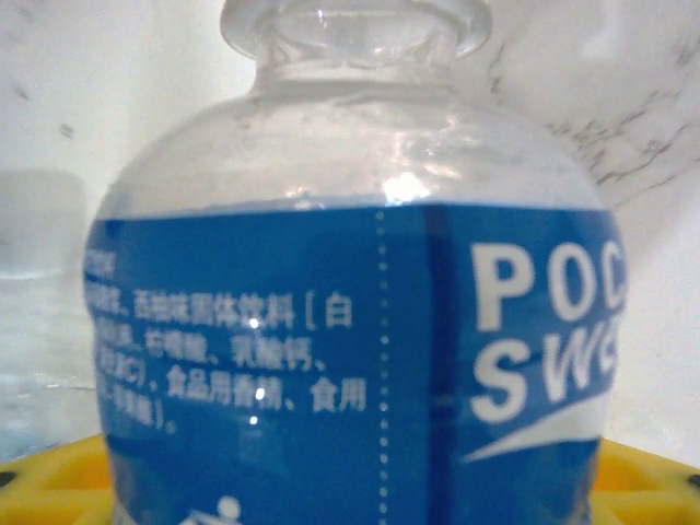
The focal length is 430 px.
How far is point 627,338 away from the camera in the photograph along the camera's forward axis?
0.110 meters

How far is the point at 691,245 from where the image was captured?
105 millimetres

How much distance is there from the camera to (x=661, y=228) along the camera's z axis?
0.105 meters

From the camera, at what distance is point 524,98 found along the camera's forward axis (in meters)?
0.102

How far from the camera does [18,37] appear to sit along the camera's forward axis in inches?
4.30

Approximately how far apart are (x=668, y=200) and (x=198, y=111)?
0.388 ft

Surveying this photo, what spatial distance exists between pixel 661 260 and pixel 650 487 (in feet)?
0.215

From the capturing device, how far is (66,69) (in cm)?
11.0

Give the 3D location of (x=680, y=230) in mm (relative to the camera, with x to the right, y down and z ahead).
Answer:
(81, -9, 105)

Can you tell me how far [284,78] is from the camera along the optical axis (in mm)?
99

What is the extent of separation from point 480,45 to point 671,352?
9.1 cm

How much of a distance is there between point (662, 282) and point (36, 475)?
135 millimetres

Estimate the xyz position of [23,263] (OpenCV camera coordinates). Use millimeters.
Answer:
(-91, -1, 119)

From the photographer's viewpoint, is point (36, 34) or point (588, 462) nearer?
point (588, 462)

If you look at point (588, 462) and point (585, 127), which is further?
point (585, 127)

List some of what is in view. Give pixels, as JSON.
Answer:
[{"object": "Pocari Sweat bottle", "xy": [350, 361]}]

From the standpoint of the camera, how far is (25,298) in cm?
12.1

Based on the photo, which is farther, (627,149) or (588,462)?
(627,149)
